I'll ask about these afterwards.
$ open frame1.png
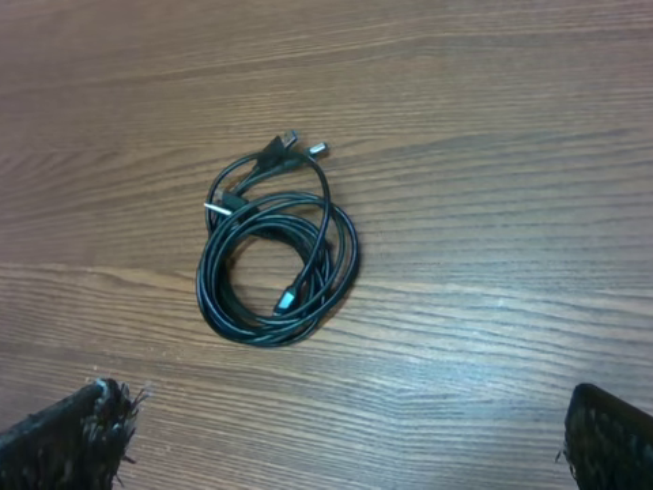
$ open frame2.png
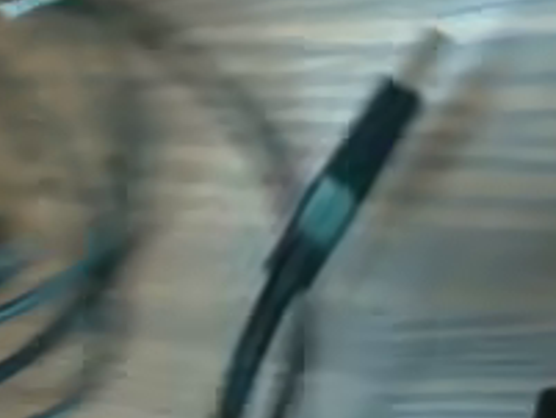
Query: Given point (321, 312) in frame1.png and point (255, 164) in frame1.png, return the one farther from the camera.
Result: point (255, 164) in frame1.png
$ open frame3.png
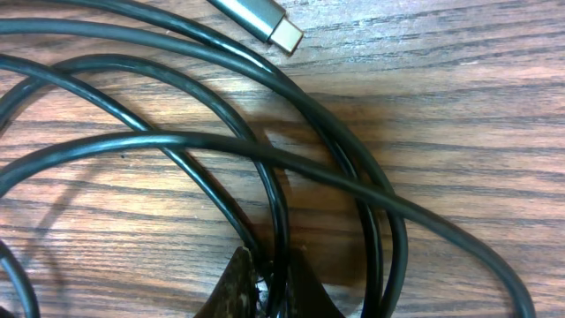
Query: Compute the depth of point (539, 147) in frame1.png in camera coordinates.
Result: roughly 31.4 cm
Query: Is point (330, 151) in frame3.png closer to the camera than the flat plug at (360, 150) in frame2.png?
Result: yes
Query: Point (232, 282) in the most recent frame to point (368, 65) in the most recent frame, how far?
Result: roughly 7.0 cm
